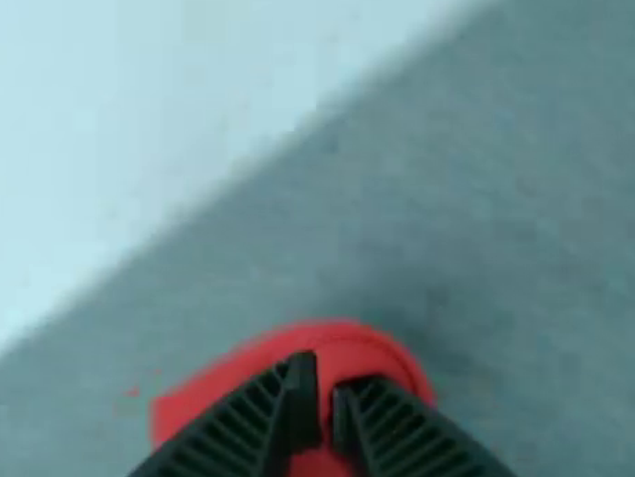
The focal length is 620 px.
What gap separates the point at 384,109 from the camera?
1.741ft

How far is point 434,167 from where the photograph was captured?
1.560 feet

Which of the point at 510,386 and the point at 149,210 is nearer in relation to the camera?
the point at 510,386

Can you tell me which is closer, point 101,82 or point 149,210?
point 101,82

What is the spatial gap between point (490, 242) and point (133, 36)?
10.64 inches

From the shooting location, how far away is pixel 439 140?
0.491m

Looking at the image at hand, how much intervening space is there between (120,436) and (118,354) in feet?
0.209

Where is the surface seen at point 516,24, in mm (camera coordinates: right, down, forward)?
(176, -189, 550)

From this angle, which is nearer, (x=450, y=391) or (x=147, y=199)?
(x=450, y=391)

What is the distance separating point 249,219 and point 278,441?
39.3 cm

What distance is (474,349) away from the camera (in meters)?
0.377

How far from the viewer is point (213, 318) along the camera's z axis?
0.448m

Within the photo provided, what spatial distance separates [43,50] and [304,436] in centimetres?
34.7

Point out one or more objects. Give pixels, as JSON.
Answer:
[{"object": "red shirt", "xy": [351, 344]}]

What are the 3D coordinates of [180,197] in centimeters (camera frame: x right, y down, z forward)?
(-10.8, -3.2, 50.2)

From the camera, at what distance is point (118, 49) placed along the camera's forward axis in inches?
16.38

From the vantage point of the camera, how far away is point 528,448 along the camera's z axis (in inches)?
13.07

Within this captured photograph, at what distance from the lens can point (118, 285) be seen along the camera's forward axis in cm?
49.4
